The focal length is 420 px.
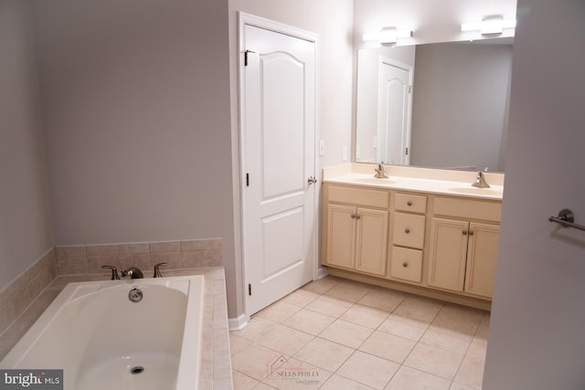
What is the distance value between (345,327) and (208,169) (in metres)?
1.44

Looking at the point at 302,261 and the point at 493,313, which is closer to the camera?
the point at 493,313

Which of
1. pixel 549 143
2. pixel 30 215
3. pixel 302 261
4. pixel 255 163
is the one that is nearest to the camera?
pixel 549 143

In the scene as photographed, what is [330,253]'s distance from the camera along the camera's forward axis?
12.1ft

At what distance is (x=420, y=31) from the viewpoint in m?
3.54

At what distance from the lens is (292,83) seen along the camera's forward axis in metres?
3.14

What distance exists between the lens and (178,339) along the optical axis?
2268 millimetres

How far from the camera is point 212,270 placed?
264 cm

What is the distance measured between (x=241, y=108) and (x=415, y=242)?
66.8 inches

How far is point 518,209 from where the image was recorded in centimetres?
171

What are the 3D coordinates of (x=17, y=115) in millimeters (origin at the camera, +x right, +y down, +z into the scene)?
(-1375, -398, 2080)

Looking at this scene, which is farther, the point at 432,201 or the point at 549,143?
the point at 432,201

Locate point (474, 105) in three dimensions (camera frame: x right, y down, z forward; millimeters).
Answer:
(1488, -731, 3391)

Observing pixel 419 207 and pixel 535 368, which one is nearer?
pixel 535 368

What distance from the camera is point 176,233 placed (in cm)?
263

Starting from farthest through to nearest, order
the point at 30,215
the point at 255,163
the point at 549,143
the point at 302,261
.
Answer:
the point at 302,261 > the point at 255,163 > the point at 30,215 > the point at 549,143

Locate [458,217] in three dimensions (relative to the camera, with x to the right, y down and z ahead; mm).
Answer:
(1211, 167, 3031)

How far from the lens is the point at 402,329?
290 centimetres

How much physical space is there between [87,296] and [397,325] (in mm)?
2014

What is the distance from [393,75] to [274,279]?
82.4 inches

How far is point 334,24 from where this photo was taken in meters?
3.57

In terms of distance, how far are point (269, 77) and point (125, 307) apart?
5.74 ft

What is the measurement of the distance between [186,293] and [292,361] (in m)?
0.78
